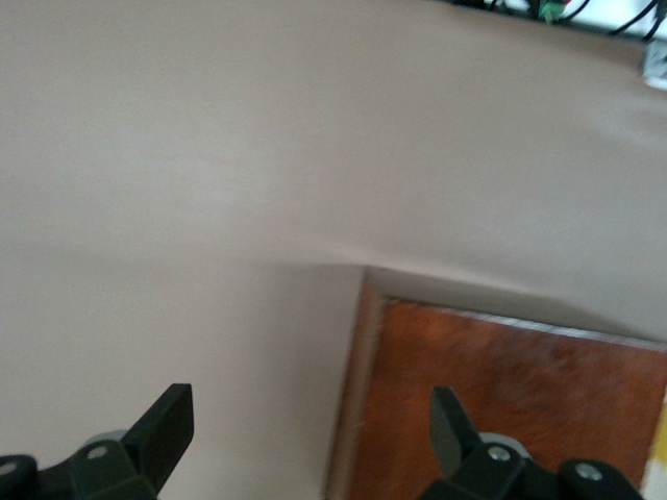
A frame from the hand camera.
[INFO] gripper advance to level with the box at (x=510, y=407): 0.178m.
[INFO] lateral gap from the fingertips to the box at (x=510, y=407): Right: 0.161m.
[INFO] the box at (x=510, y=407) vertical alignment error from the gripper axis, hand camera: Down: 0.087m.
